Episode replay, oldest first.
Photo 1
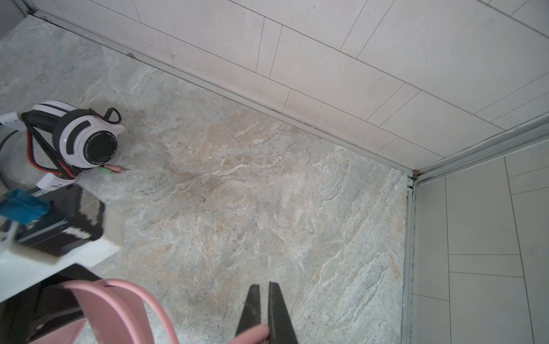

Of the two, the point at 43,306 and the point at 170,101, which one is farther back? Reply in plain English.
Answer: Farther: the point at 170,101
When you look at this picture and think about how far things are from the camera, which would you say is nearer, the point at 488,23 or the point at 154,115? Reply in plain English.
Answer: The nearer one is the point at 488,23.
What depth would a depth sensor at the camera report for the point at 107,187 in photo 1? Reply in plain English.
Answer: Approximately 41.0 cm.
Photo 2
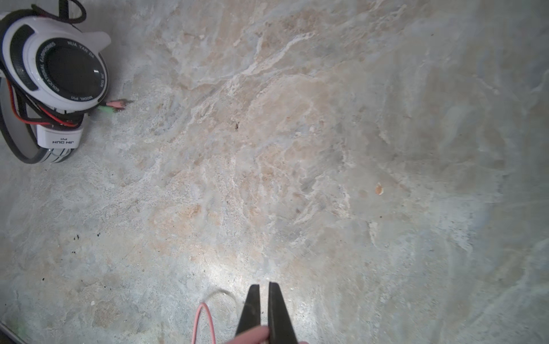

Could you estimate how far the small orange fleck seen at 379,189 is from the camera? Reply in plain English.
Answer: Estimated at 20.0 cm.
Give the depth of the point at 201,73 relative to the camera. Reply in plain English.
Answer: Maybe 26.0 cm.
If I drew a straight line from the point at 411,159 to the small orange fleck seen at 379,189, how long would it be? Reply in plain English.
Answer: About 4.1 cm apart.
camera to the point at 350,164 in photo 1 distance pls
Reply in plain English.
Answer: The depth is 54.3 cm.
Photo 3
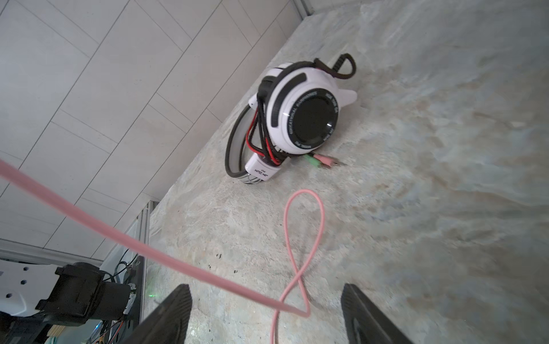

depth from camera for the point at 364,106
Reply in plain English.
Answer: 26.3 cm or so.
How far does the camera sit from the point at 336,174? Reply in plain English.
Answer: It's roughly 24.2 cm from the lens.
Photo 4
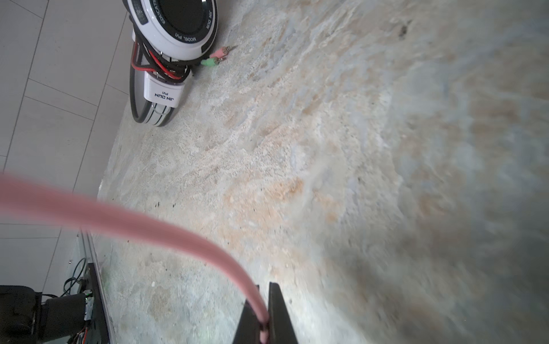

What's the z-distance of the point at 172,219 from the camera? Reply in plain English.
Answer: 25.8 cm from the camera.
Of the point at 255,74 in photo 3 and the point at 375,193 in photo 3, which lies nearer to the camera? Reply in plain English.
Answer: Pretty sure it's the point at 375,193 in photo 3.
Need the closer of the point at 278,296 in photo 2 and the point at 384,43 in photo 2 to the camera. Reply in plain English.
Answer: Should be the point at 278,296 in photo 2.
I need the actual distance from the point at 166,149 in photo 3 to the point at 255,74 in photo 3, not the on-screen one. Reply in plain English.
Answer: It's about 35.1 cm.
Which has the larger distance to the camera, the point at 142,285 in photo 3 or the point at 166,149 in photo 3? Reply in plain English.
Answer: That's the point at 166,149 in photo 3.
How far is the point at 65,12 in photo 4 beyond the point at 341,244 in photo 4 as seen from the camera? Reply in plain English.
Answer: It's 31.1 cm deeper.
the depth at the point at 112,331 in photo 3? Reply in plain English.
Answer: Close to 39.6 cm.
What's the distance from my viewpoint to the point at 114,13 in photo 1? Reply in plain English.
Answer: 47.0 cm.
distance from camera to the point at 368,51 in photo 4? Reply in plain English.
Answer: Approximately 13.2 cm.
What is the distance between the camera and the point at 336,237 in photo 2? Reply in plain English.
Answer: 21.1 cm, roughly.
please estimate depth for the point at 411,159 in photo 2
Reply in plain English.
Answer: The point at 411,159 in photo 2 sits about 19.3 cm away.
